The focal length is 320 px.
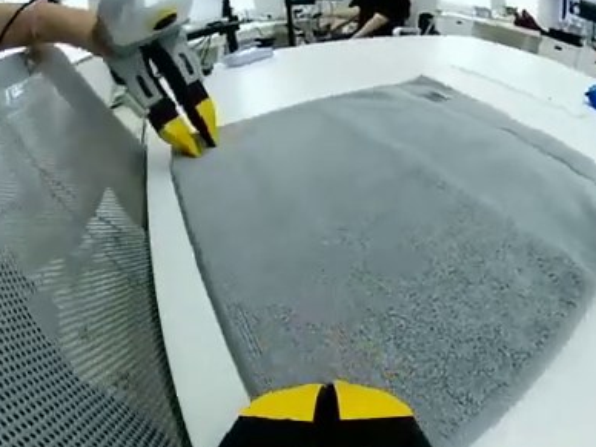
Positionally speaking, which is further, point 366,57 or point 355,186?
point 366,57

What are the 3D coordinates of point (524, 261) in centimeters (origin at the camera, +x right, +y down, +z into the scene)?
(13.1, 2.1, 15.5)

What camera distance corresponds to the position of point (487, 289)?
5.77 inches

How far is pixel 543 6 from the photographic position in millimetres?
3631

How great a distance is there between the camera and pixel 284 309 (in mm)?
158

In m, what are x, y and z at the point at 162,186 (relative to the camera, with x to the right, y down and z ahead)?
(-0.125, -0.035, 0.280)

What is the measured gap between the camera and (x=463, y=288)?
0.492 ft

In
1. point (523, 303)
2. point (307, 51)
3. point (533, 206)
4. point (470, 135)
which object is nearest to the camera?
point (523, 303)

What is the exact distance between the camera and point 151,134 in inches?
16.03

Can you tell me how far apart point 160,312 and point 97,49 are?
253mm

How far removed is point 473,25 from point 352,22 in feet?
4.805

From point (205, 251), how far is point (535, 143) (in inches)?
12.97

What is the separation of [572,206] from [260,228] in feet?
0.778

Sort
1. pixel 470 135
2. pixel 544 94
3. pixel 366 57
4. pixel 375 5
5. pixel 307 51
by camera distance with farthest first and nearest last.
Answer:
pixel 375 5
pixel 307 51
pixel 366 57
pixel 544 94
pixel 470 135

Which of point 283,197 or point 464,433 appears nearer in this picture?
point 464,433

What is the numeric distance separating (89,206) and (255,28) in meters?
2.312

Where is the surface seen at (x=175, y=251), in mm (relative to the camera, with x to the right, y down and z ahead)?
(-82, 18, 206)

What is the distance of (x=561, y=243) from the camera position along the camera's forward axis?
16.0 cm

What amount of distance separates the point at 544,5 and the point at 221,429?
7.009m

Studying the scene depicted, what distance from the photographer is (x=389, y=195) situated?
218mm

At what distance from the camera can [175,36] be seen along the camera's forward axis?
267 mm

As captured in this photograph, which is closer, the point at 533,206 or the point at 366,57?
the point at 533,206

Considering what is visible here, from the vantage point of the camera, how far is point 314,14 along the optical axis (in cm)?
215.4
